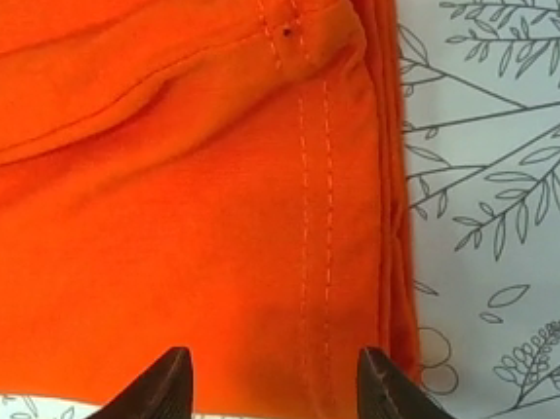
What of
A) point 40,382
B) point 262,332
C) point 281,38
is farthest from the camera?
point 40,382

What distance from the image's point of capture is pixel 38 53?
0.182 meters

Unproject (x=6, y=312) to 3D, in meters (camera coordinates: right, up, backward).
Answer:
(-0.075, -0.029, -0.210)

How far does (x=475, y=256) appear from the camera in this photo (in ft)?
0.520

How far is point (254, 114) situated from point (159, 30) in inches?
1.01

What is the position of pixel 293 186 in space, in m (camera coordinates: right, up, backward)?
(0.003, 0.005, -0.164)

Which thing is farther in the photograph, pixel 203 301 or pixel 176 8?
pixel 203 301

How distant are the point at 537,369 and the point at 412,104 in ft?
0.200

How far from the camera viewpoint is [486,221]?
0.156 meters

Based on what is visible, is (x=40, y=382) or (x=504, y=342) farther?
(x=40, y=382)

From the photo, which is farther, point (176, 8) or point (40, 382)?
point (40, 382)

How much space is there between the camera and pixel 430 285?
6.47 inches

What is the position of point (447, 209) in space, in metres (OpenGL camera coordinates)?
(0.035, 0.000, -0.159)

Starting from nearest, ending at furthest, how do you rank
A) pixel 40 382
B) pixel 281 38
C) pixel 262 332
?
pixel 281 38, pixel 262 332, pixel 40 382

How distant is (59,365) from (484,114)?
0.130 m

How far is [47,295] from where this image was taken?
0.661ft

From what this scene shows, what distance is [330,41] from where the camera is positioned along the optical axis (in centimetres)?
14.2

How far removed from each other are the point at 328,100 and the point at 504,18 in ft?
0.119

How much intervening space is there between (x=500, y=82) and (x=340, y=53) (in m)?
0.031

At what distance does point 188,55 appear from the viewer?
0.515ft

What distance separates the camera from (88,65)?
0.171m

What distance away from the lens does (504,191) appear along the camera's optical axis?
153mm

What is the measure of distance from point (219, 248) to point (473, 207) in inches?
2.25
